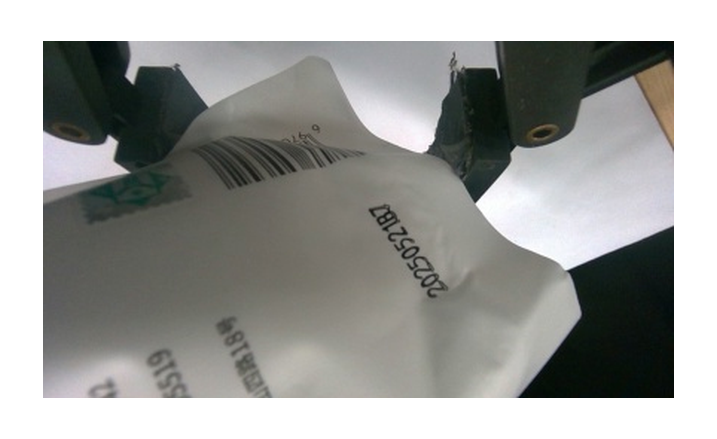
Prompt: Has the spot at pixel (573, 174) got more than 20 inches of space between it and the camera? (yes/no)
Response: no

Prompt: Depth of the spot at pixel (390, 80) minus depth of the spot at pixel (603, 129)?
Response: Approximately -1.8 inches.

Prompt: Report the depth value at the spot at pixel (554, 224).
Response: It's about 10.8 inches away.

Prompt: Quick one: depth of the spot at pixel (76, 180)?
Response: Looks like 6.4 inches.

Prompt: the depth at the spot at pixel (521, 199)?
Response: I'd estimate 9.3 inches.

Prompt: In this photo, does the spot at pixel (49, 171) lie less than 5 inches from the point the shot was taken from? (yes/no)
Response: no

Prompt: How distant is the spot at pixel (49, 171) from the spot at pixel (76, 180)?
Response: About 0.4 inches.

